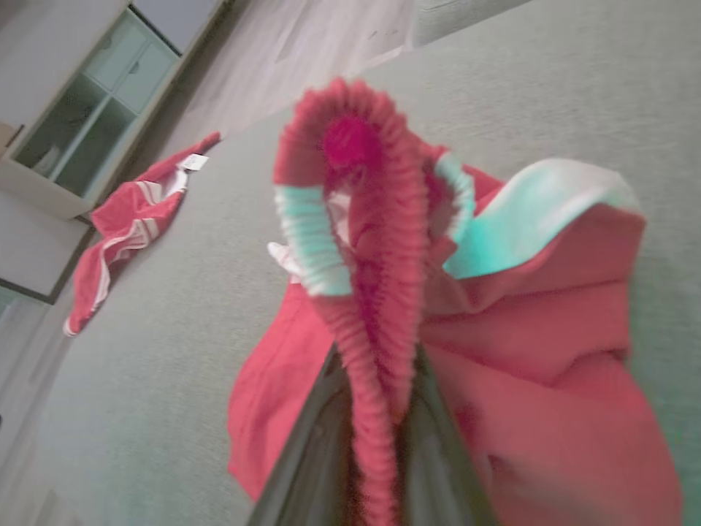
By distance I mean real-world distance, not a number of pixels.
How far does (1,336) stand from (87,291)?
2.663 metres

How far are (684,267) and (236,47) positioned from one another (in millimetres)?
2553

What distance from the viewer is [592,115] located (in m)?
0.176

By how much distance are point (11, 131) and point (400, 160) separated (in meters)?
2.346

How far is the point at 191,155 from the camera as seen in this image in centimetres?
52.3

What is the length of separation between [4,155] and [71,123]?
337mm

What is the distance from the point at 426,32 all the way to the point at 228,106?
4.984 ft

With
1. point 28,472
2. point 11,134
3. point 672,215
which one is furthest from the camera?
point 11,134

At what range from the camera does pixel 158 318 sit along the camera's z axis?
35.0cm

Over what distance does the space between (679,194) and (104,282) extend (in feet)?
1.849

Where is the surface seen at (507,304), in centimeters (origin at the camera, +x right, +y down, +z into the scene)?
(5.6, 1.5, 12.5)

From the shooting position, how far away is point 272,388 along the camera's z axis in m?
0.192

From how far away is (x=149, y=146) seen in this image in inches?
88.31

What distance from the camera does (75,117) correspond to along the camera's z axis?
6.130 ft

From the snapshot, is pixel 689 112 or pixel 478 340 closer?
pixel 478 340

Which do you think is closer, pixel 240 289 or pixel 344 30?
pixel 240 289

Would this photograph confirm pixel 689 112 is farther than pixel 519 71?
No

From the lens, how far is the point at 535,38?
0.235m

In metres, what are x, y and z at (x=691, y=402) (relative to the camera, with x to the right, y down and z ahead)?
(0.113, 0.046, 0.106)

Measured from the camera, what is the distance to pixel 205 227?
37.7 centimetres

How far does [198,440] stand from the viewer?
0.243 meters

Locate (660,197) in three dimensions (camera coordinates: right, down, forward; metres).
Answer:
(0.126, -0.027, 0.139)

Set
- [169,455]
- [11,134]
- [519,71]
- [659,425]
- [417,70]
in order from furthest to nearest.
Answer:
1. [11,134]
2. [417,70]
3. [169,455]
4. [519,71]
5. [659,425]
